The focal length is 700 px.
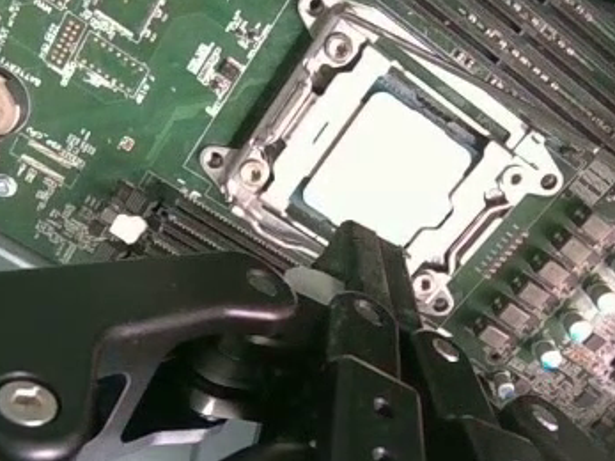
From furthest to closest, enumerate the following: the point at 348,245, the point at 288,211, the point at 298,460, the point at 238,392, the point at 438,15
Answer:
the point at 288,211
the point at 438,15
the point at 348,245
the point at 238,392
the point at 298,460

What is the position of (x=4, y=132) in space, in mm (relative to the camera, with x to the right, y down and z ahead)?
(-94, -30, 222)

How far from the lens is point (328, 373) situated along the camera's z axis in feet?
0.32

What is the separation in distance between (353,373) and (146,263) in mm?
34

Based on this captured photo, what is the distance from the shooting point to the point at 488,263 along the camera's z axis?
247 millimetres

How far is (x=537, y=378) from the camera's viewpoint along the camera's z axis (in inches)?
10.52

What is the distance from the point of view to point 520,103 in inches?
8.85

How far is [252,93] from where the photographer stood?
0.22 m

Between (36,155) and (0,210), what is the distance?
24 millimetres

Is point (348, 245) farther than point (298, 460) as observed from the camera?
Yes

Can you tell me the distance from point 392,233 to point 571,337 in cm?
7.9

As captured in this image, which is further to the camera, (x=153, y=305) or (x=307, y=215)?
(x=307, y=215)

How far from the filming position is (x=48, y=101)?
0.736 feet

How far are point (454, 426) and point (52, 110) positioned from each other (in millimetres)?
175

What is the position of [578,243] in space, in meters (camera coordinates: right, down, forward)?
(0.092, 0.005, 0.237)

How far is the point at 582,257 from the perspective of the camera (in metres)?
0.24

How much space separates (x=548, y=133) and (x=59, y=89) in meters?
0.15

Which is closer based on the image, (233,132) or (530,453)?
(530,453)

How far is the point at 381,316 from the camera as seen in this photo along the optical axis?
4.80 inches

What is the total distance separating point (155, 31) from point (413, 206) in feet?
0.32

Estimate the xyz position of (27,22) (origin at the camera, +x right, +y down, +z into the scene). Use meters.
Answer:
(-0.083, -0.061, 0.215)

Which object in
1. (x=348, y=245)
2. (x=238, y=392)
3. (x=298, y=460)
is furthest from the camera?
(x=348, y=245)

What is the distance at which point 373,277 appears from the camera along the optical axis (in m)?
0.14
